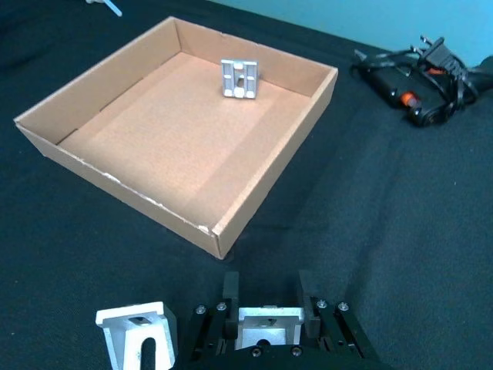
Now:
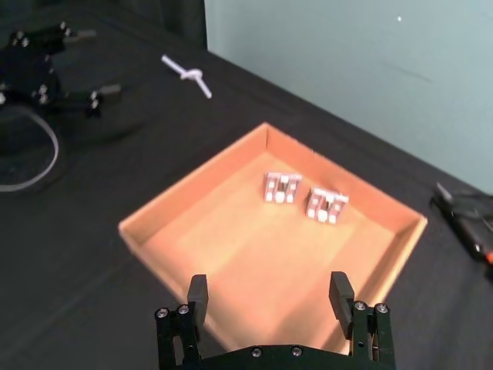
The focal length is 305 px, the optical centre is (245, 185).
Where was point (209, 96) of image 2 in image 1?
[119, 15]
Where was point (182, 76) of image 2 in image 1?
[89, 1]
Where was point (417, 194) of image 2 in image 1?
[337, 64]
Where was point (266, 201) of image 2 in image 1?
[183, 91]
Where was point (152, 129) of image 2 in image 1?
[59, 50]
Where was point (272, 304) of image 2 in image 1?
[192, 173]
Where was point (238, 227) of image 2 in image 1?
[154, 116]
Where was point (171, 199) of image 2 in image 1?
[74, 94]
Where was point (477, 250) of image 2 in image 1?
[393, 94]
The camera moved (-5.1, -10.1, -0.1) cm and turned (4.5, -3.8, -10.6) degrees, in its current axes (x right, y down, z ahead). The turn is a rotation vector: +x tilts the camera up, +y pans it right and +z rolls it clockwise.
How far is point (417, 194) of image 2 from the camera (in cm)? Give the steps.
Same point in image 1: (337, 64)
Lens distortion: small
With the camera's turn undone = (337, 64) rotated by (-4.5, 3.8, 10.6) degrees = (375, 109)
Disparity in y = 109 - 194 = -85 px
Pixels from centre = 109 - 185 = -76 px
Depth = (focal length * move down - pixels from centre * move ahead) / disparity = (305 * (-10.1) - (-76) * (-0.1)) / (-85) = (-3080.5 - 7.6) / (-85) = -3088.1 / (-85) = 36.3 cm
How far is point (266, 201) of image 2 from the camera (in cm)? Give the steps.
Same point in image 1: (183, 91)
Lens distortion: small
With the camera's turn undone = (183, 91) rotated by (-4.5, 3.8, 10.6) degrees = (220, 110)
Disparity in y = 110 - 201 = -91 px
Pixels from centre = 110 - 185 = -75 px
Depth = (focal length * move down - pixels from centre * move ahead) / disparity = (305 * (-10.1) - (-75) * (-0.1)) / (-91) = (-3080.5 - 7.5) / (-91) = -3088 / (-91) = 33.9 cm
